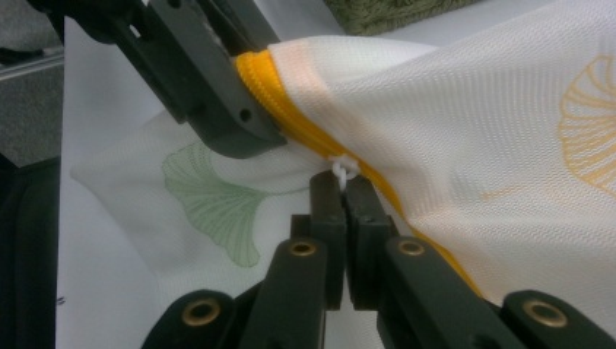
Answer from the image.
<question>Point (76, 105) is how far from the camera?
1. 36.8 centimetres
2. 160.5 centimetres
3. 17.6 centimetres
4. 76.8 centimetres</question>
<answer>3.</answer>
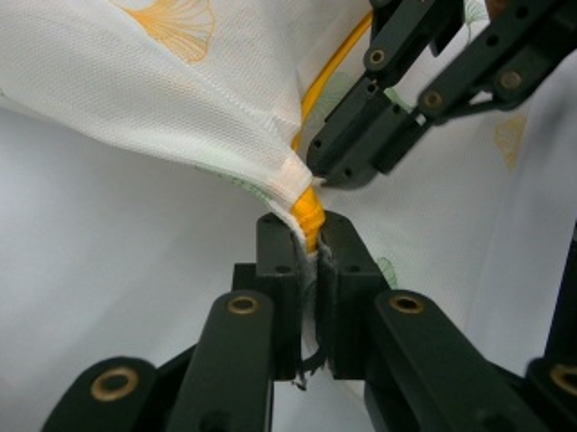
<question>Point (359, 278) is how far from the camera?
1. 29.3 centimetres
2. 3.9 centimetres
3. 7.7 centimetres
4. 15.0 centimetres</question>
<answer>3.</answer>
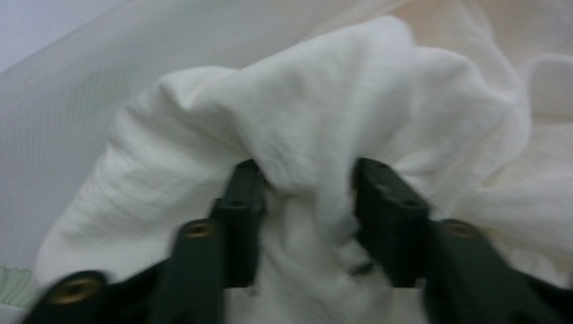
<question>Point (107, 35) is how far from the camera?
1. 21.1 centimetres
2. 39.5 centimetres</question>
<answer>1.</answer>
